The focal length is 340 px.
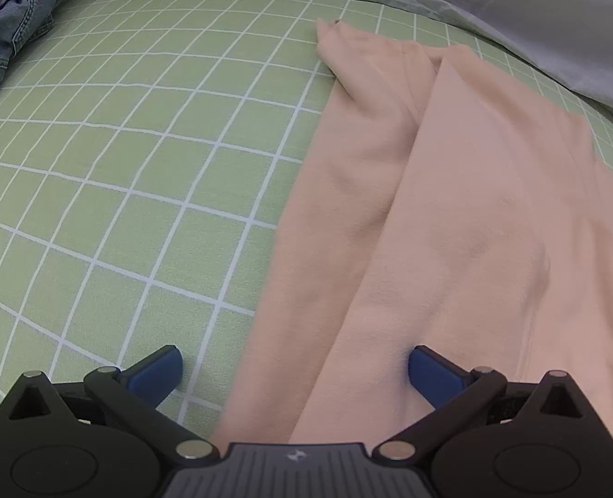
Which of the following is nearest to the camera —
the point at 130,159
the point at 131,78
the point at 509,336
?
the point at 509,336

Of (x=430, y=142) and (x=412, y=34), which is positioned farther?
(x=412, y=34)

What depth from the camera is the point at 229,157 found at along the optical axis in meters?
0.20

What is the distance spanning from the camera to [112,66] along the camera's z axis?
235 mm

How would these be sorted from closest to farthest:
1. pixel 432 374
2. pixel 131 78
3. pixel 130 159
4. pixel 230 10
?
1. pixel 432 374
2. pixel 130 159
3. pixel 131 78
4. pixel 230 10

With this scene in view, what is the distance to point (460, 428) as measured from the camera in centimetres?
6.6

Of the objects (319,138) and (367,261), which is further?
(319,138)

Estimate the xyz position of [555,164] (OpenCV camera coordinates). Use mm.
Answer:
(209, -75, 228)

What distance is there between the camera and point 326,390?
12.9 centimetres

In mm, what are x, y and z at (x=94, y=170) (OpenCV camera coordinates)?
(-134, -52, 185)

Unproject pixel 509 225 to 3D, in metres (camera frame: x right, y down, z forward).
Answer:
(0.103, -0.013, 0.153)

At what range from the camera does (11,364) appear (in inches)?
5.09

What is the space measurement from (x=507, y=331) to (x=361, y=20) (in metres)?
0.31

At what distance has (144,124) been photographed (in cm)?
20.4

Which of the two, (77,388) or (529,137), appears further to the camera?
(529,137)

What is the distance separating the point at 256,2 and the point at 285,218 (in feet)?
0.94

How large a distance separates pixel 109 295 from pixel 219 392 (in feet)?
0.25

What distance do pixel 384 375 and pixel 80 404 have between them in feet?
0.37

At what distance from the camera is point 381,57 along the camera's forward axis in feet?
0.84

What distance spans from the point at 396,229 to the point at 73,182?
0.637 ft

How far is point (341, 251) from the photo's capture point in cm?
15.6

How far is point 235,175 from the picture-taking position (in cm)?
18.9

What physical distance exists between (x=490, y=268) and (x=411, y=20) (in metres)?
0.30
